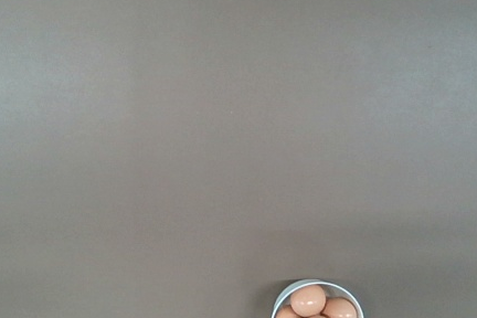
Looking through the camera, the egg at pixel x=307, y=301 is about 51.6 cm away.
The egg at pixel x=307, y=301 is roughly 4.2 cm across.
